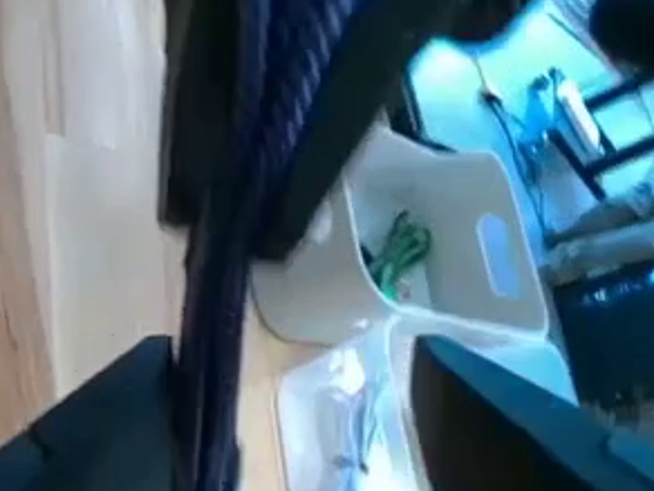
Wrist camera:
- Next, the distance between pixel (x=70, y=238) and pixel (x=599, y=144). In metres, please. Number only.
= 3.463
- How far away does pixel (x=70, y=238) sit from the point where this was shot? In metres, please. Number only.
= 0.323
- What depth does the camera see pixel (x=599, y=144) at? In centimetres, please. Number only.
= 348.3
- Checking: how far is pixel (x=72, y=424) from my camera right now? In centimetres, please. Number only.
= 7.2
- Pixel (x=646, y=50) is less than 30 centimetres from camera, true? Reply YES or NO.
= YES.
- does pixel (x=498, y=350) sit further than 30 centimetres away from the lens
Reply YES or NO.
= YES.
